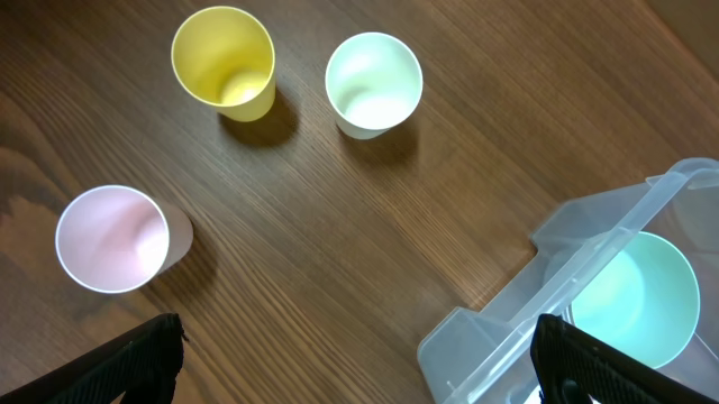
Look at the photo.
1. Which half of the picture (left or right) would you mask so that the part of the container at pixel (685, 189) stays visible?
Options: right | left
left
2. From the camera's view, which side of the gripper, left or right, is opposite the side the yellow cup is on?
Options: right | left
right
